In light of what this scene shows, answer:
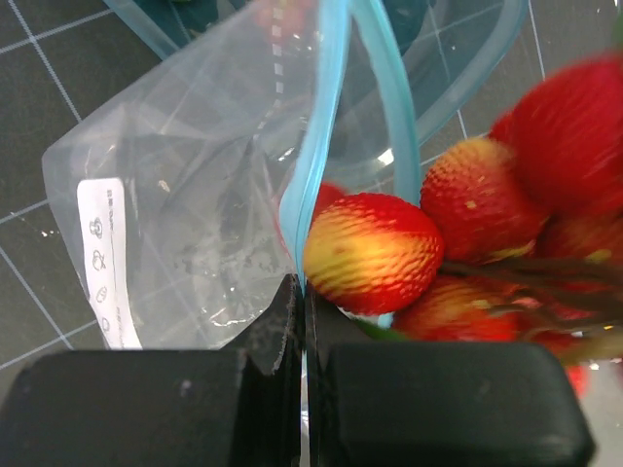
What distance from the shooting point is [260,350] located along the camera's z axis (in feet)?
0.252

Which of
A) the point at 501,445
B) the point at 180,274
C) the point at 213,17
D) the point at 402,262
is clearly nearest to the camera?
the point at 501,445

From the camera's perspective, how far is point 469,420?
1.19 inches

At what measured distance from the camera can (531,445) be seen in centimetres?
2.9

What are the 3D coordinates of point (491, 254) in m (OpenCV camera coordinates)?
(0.062, 0.006, 0.131)

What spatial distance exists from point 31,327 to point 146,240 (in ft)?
0.394

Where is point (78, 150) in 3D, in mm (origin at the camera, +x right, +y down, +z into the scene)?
(-190, -69, 307)

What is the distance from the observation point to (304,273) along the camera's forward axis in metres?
0.131

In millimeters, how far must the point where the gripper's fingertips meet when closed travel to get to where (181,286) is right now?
233

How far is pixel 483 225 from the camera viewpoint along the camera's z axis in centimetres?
12.7

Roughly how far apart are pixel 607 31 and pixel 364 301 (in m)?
0.470

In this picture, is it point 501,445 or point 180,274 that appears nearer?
point 501,445

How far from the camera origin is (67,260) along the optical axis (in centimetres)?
32.0

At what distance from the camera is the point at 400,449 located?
29mm

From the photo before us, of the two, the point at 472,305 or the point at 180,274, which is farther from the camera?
the point at 180,274

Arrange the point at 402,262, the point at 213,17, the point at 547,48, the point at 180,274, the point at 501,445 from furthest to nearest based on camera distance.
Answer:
the point at 547,48
the point at 180,274
the point at 213,17
the point at 402,262
the point at 501,445

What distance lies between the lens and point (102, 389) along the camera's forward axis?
0.032 m

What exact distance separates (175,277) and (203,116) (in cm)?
14.5

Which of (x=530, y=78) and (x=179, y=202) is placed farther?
(x=530, y=78)

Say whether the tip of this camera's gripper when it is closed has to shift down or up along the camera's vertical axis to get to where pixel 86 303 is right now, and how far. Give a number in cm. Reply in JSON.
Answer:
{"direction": "down", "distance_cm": 4.1}

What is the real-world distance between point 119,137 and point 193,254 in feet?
0.377

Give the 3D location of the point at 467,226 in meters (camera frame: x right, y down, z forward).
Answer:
(0.052, -0.003, 0.129)

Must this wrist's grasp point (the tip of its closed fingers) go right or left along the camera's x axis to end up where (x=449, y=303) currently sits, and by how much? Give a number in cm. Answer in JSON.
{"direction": "right", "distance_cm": 4.9}

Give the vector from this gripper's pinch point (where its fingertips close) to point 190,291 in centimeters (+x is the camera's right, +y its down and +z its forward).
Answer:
(-10.8, 3.3, 19.9)

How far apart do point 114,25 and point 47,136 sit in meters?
0.101

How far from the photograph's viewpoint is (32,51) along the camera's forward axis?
0.283 meters

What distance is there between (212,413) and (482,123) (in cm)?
41.9
